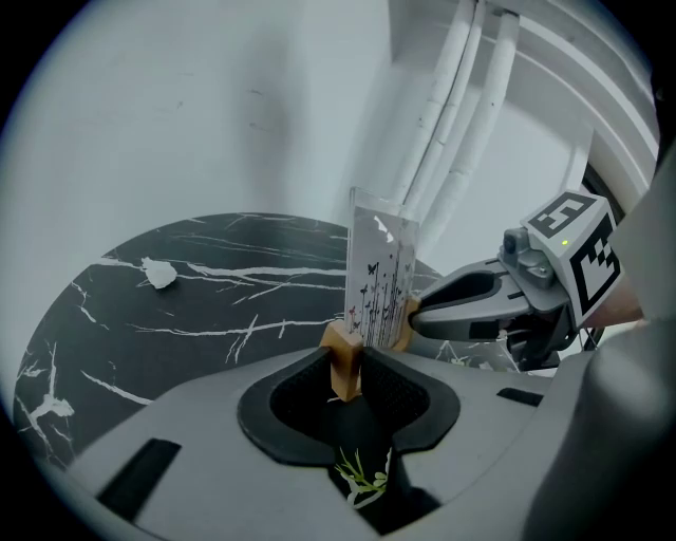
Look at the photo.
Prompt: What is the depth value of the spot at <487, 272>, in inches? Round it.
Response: 5

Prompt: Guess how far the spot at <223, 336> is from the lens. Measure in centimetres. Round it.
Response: 12

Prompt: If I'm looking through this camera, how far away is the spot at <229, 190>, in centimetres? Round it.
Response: 30

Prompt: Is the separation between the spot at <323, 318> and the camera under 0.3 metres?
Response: Yes.

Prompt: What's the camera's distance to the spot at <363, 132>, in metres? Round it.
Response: 0.61

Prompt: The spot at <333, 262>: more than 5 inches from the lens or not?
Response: Yes.

